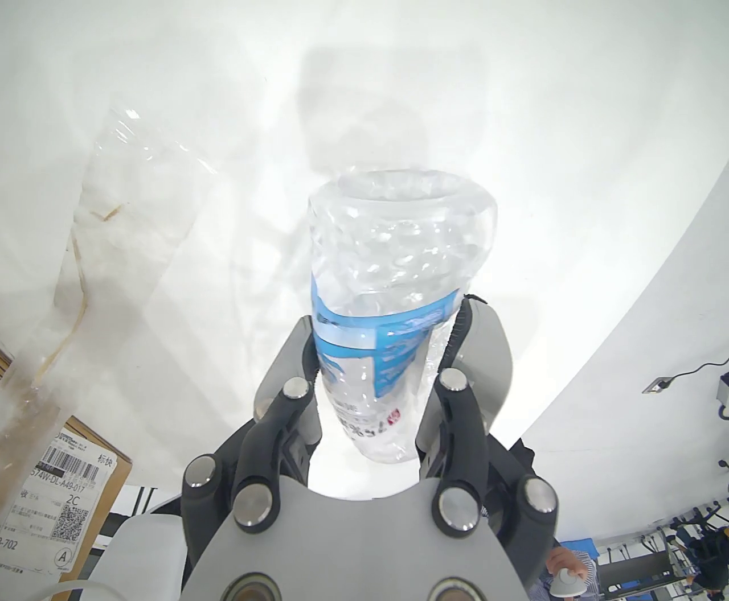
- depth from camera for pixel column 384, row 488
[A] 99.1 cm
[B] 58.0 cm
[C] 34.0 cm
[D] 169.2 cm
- [C]
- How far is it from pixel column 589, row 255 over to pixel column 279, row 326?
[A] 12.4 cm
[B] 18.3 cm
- [B]
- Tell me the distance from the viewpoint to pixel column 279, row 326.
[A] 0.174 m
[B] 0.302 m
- [A]
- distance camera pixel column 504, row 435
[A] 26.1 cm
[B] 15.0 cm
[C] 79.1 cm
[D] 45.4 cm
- [A]
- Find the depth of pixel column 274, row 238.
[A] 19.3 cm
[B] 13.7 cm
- [B]
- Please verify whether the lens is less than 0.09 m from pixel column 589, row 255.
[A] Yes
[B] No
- [B]
